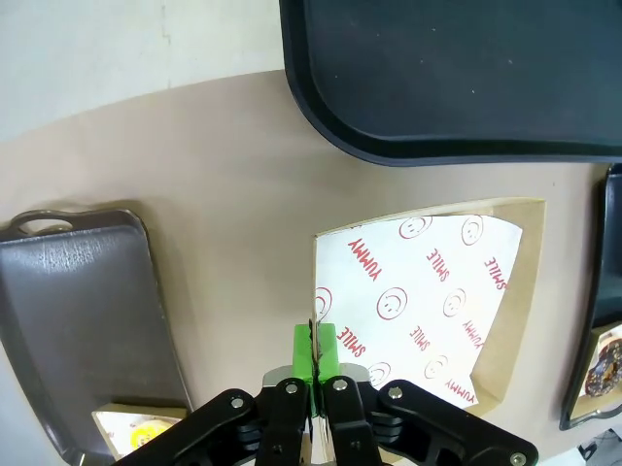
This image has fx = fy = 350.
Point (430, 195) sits 31.6 cm from the camera.
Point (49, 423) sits 37.7 cm from the camera.
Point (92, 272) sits 32.8 cm from the camera.
